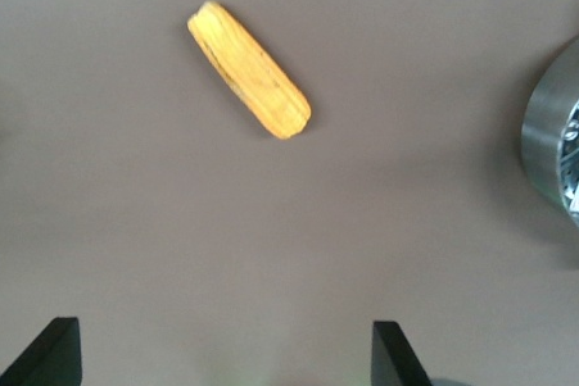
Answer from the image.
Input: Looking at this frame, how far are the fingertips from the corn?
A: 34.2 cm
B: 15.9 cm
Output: A
